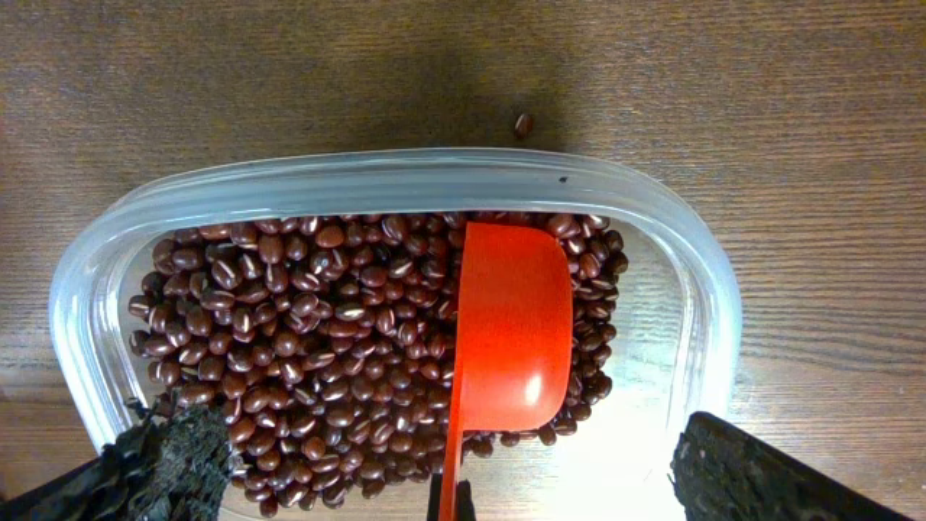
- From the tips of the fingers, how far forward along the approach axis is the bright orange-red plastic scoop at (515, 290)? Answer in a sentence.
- The forward distance from the fingertips along the approach axis to the bright orange-red plastic scoop is 3 centimetres.
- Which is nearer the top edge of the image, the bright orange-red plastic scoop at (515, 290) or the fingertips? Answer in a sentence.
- The bright orange-red plastic scoop at (515, 290) is nearer the top of the image than the fingertips.
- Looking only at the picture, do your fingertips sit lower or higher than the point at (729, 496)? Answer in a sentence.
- The fingertips are higher in the picture.
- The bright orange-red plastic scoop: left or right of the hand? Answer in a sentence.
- Horizontally, the bright orange-red plastic scoop is offset from the gripper to the right.
